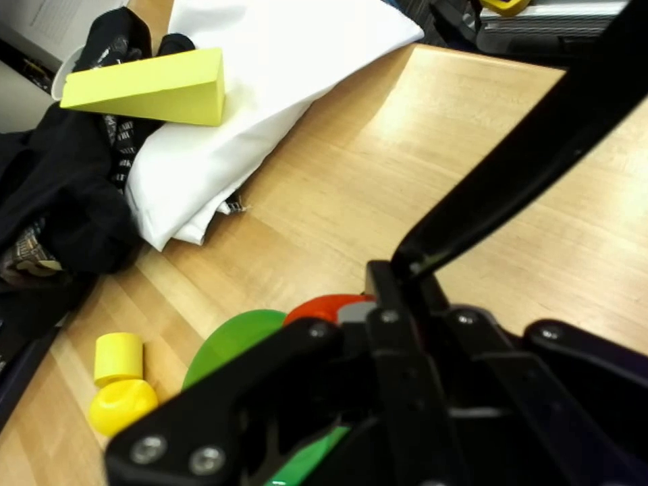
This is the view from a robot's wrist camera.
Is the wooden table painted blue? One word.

No

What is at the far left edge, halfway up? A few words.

Dark, crumpled fabric

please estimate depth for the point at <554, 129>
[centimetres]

About 9.7 cm

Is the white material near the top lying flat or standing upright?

It is lying flat on the table.

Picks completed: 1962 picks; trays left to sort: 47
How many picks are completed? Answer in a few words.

1962 picks

